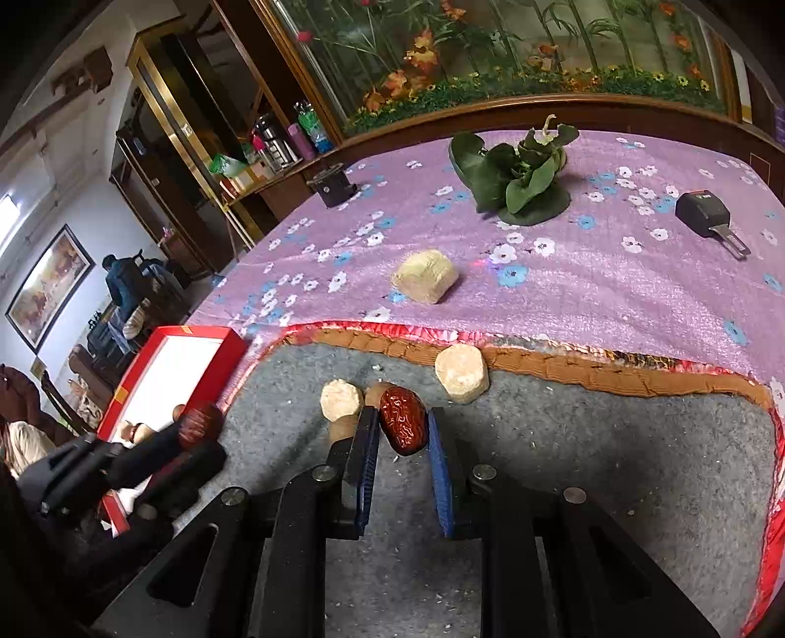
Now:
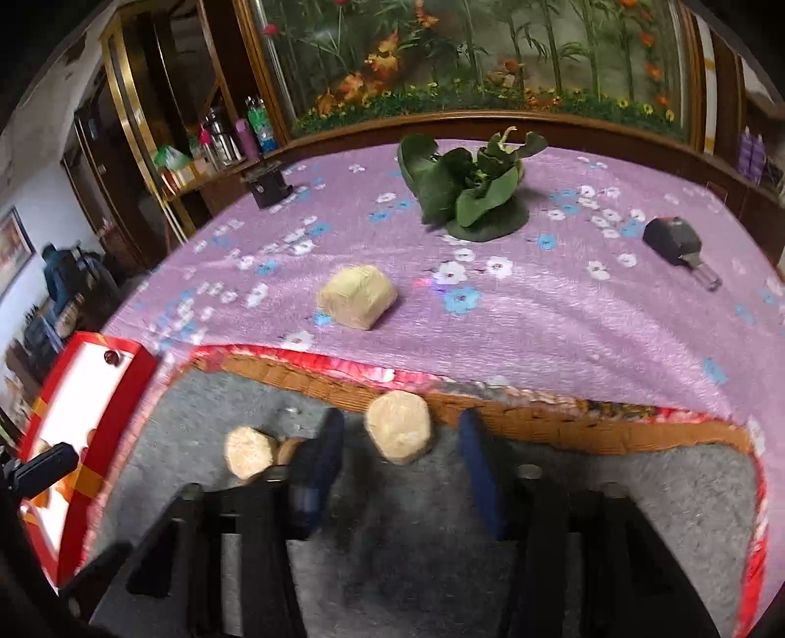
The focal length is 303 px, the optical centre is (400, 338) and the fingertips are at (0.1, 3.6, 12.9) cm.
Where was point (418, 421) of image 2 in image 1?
[475, 366]
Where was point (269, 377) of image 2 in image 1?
[355, 344]
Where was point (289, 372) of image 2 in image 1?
[372, 338]
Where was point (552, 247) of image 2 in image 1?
[591, 226]
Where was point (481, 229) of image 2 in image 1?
[529, 214]
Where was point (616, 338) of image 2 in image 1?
[645, 303]
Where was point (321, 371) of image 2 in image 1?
[398, 336]
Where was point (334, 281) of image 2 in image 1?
[406, 265]
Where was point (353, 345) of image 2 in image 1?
[424, 315]
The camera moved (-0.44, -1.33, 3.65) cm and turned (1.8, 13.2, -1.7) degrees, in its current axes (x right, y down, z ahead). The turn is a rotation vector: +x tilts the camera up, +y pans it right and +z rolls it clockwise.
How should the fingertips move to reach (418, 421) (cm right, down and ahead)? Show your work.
Same point in image 1: (475, 366)
Lens distortion: small
Without the rotation = (475, 366) rotated by (-1.8, -13.2, 1.7) degrees = (403, 376)
Parallax in y = 376 - 421 = -45 px
Pixels from centre = 376 - 338 = 38 px
Depth = (focal length · move down - pixels from centre · move ahead) / parallax = (303 · (-1.33) - 38 · 3.65) / (-45) = (-402.99 - 138.7) / (-45) = -541.69 / (-45) = 12.0 cm
Right of the camera = (x - centre x) · depth / focal length = (418 - 400) · 12.0 / 303 = 0.7 cm
Down from the camera = (y - centre y) · depth / focal length = (421 - 338) · 12.0 / 303 = 3.3 cm
Offset = (right, down, depth) - fingertips = (0.7, 3.3, 12.0) - (0.1, 3.6, 12.9) = (0.6, -0.3, -0.9) cm
Between the fingers? yes
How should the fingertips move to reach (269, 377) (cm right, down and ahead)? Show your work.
Same point in image 1: (355, 344)
Lens distortion: too large to triangulate
Estimated depth ≈ 15.7 cm
Right of the camera ≈ -7.3 cm
Down from the camera ≈ 2.2 cm
Offset = (right, down, depth) - fingertips = (-7.3, 2.2, 15.7) - (0.1, 3.6, 12.9) = (-7.4, -1.4, 2.8) cm
Between the fingers? no
